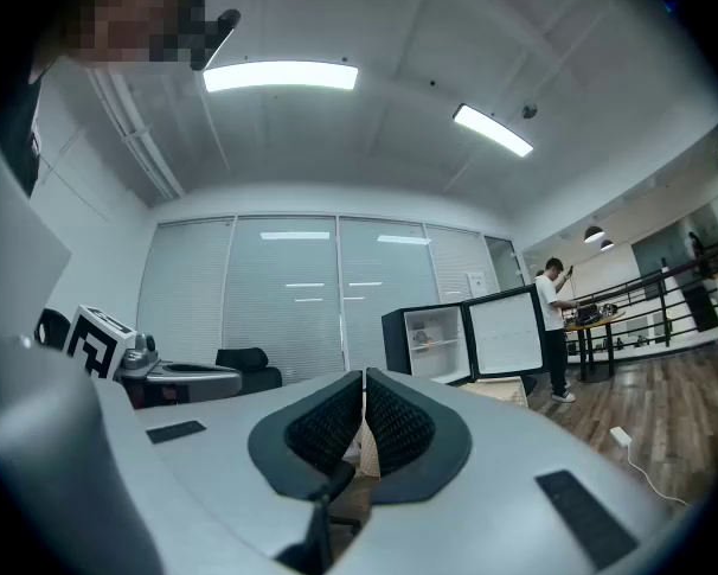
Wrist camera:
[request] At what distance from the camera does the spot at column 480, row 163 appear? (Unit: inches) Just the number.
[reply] 90.8
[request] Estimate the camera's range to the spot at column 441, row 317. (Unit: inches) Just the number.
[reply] 45.6
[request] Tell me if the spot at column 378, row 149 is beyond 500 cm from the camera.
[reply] No.
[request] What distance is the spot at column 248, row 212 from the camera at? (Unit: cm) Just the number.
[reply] 165.2
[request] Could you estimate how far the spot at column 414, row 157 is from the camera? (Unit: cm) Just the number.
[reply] 237.7
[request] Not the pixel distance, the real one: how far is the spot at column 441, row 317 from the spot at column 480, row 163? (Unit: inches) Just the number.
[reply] 117.4
